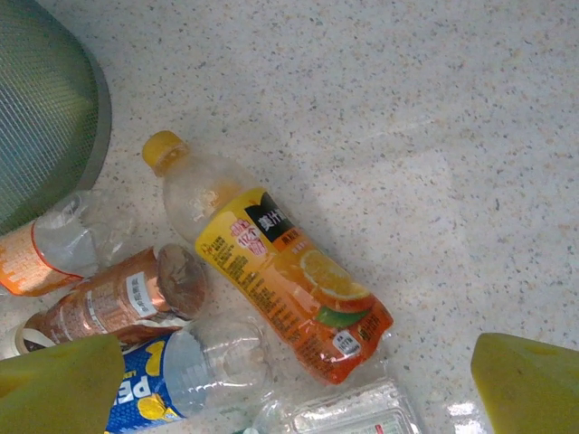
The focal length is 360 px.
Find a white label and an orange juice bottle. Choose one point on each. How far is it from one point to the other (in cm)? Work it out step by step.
White label: at (139, 298), depth: about 21.8 cm
Orange juice bottle: at (332, 321), depth: about 20.0 cm
Offset across the image: about 11.7 cm
Depth offset = 21.8 - 20.0 = 1.8 cm
Distance = sqrt(offset across the image^2 + depth offset^2) = sqrt(11.7^2 + 1.8^2) = 11.8 cm
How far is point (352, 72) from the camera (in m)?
0.273
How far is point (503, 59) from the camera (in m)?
0.256
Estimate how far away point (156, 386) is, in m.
0.216
